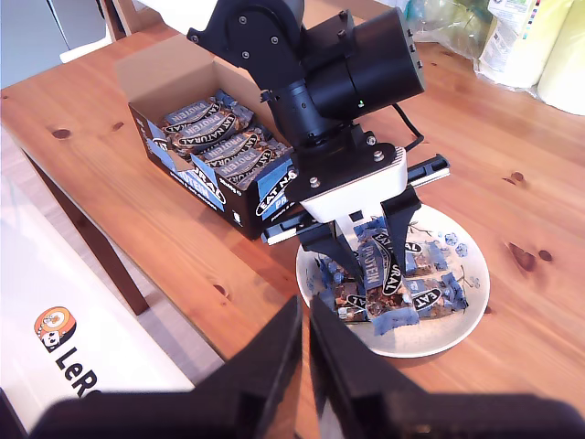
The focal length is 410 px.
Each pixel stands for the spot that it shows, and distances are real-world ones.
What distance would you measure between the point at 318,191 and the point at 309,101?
0.227 ft

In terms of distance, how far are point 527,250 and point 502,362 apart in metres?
0.15

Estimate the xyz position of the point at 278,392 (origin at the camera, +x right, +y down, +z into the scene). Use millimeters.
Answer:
(-4, 34, 84)

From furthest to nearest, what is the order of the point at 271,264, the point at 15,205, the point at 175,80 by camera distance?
1. the point at 175,80
2. the point at 15,205
3. the point at 271,264

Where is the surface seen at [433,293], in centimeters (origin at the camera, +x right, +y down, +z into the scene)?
(13.3, 7.0, 40.9)

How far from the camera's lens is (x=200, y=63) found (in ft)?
1.95

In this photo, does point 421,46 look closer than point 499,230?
No

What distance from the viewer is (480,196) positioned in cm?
53.6

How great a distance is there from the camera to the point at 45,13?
1732 mm

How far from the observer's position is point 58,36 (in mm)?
1818

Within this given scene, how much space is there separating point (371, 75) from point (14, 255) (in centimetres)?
44.0

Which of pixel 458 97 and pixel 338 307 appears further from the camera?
pixel 458 97

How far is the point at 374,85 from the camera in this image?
0.28m

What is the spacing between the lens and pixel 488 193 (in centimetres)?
53.9

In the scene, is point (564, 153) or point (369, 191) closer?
point (369, 191)

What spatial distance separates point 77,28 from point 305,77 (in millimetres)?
2040

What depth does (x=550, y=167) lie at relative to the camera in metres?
0.57

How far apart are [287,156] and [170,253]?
7.09 inches

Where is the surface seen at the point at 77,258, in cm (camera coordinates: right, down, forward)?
(-25.1, 4.2, 47.2)

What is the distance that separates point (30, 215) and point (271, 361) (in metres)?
0.53

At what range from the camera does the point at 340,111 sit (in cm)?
29.5

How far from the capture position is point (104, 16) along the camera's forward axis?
3.026 feet

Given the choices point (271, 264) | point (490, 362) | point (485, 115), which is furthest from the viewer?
point (485, 115)
